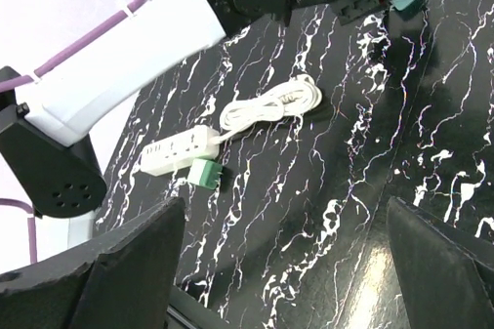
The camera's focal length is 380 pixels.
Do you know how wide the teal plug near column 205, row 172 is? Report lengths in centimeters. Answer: Somewhere near 4.7 cm.
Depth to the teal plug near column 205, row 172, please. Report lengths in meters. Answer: 0.589 m, roughly.
